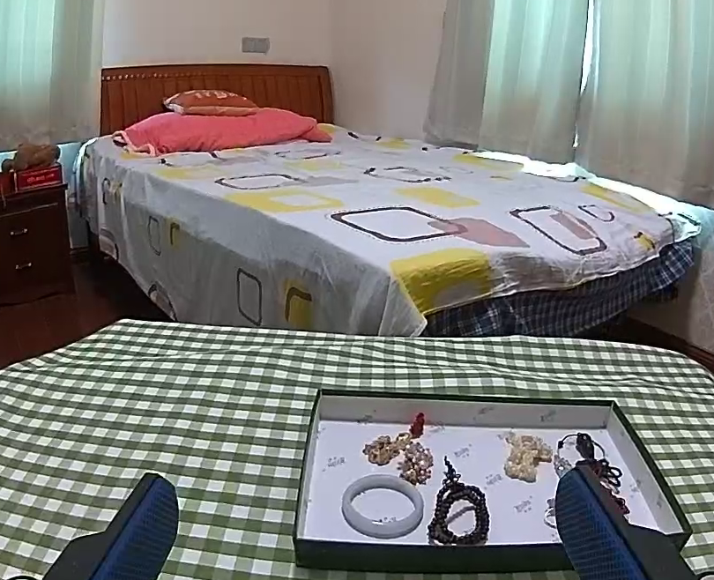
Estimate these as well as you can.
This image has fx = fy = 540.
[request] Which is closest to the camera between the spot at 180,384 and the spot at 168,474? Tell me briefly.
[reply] Going with the spot at 168,474.
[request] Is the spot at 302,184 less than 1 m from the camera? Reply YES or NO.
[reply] NO
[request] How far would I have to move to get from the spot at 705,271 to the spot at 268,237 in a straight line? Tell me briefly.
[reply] Roughly 1.57 m in a straight line.
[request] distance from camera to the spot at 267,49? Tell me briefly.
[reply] I'd estimate 2.83 m.
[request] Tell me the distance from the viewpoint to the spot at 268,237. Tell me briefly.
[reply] Around 1.06 m.
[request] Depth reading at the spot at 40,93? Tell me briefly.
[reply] Its depth is about 2.04 m.
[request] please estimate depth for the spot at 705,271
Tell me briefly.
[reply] Somewhere near 1.68 m.
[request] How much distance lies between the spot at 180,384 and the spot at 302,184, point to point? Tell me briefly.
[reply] 0.91 m or so.
